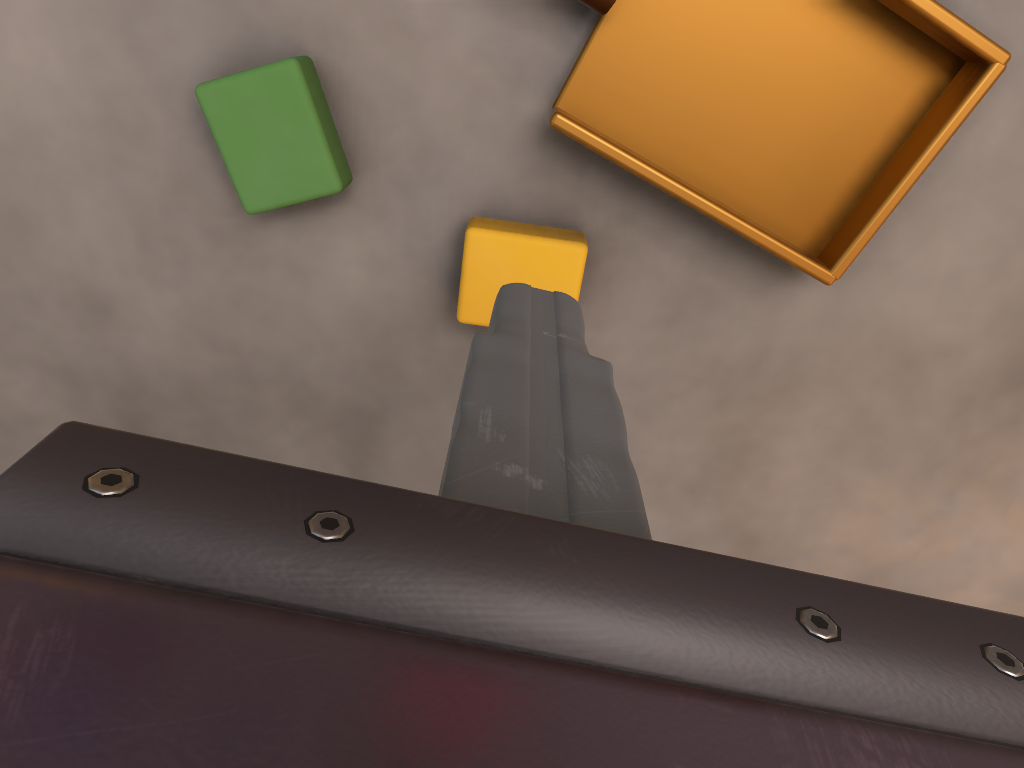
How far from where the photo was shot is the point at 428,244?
0.305 metres

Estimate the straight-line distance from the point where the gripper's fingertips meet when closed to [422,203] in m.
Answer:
0.135

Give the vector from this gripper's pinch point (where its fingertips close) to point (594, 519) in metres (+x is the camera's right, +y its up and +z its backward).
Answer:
(0.006, -0.033, 0.089)

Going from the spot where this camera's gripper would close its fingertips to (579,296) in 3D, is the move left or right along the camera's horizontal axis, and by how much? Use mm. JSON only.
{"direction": "right", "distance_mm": 25}

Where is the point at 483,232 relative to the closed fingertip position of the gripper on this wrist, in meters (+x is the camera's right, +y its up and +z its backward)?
(-0.016, 0.046, -0.095)

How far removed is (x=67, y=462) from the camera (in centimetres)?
6.8

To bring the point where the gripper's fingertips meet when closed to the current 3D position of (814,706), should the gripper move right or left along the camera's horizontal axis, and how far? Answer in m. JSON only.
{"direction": "right", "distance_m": 0.022}

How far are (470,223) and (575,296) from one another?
0.052m

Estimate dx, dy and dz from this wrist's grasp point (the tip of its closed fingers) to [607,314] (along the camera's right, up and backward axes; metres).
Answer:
(0.038, 0.017, -0.132)

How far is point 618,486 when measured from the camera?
10.6cm

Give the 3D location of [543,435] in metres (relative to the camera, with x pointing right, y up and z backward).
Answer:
(0.005, -0.008, -0.115)

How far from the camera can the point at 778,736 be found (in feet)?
0.188

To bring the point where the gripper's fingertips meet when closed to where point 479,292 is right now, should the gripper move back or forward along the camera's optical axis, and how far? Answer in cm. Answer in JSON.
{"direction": "forward", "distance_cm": 10.6}

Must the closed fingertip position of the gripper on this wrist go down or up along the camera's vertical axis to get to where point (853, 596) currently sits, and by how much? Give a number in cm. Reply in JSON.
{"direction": "down", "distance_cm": 3.8}

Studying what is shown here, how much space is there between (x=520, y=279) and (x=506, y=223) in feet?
0.082

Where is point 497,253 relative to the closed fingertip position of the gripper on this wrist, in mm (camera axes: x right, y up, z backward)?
(-11, 38, -98)

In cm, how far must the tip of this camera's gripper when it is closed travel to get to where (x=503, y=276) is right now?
10.7

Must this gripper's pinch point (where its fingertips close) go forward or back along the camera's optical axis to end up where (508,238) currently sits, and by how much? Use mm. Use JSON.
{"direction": "forward", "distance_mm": 96}

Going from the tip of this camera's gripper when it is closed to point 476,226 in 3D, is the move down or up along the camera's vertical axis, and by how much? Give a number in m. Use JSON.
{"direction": "up", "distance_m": 0.049}

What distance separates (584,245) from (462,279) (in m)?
0.052
